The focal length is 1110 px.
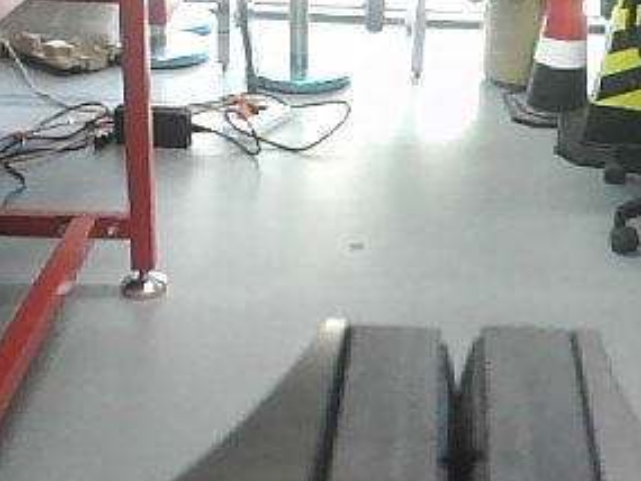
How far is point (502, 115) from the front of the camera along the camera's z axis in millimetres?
2901

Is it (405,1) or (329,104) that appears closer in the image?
(329,104)

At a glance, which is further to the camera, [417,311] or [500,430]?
[417,311]

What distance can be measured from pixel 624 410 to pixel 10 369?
1477 mm

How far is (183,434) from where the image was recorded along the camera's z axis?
5.321 ft

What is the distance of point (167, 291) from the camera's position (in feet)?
6.575

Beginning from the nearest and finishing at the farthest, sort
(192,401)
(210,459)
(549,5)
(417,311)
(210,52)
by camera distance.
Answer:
(210,459) < (192,401) < (417,311) < (549,5) < (210,52)

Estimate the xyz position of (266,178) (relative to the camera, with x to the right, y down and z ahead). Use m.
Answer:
(-0.116, -0.138, 2.482)

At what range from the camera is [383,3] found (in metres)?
3.584

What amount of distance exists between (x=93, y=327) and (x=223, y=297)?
0.226 m

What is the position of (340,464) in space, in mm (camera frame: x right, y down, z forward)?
(2, 19, 96)

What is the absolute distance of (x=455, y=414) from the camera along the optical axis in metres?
0.105

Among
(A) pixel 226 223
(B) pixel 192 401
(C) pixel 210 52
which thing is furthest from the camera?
(C) pixel 210 52

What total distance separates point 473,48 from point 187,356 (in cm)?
196.6

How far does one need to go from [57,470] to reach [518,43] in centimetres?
190.9

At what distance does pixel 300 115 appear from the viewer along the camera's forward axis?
2860 millimetres

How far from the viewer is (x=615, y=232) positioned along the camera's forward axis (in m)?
2.150

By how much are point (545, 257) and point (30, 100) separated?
1.453 meters

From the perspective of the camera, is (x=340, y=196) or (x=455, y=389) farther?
(x=340, y=196)

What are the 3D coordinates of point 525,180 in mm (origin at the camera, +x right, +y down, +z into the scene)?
(467, -135, 2492)

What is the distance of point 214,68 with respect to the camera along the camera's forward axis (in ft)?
10.464

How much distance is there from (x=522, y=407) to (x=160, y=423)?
158.0 centimetres

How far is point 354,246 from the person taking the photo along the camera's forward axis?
2173mm
